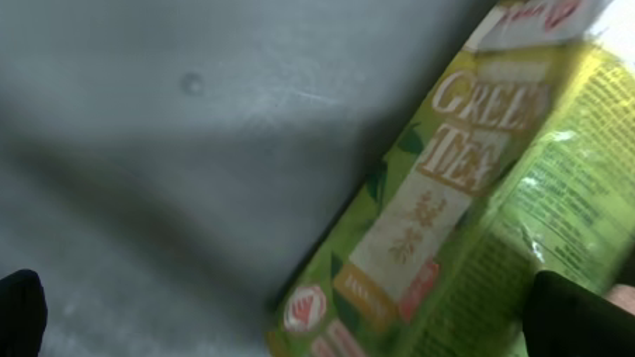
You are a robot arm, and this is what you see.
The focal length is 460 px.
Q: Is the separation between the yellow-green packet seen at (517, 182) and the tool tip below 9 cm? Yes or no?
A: Yes
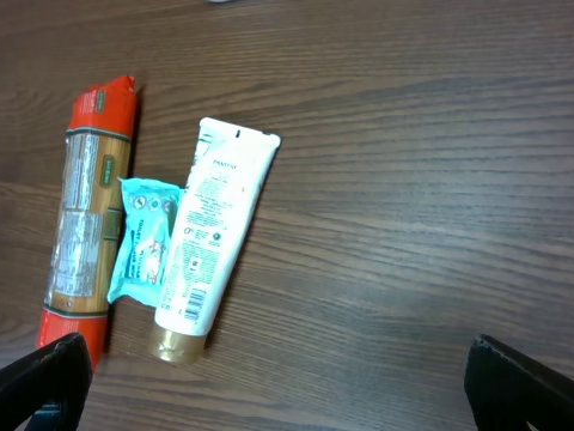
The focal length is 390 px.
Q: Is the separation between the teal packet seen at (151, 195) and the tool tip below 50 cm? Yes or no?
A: Yes
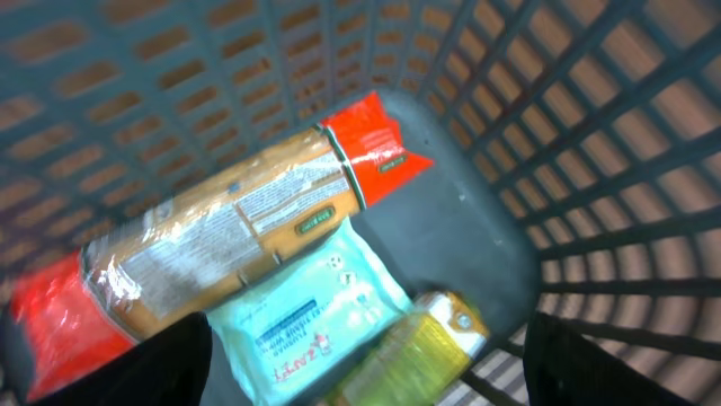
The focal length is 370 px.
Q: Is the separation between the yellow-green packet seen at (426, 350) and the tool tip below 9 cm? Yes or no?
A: No
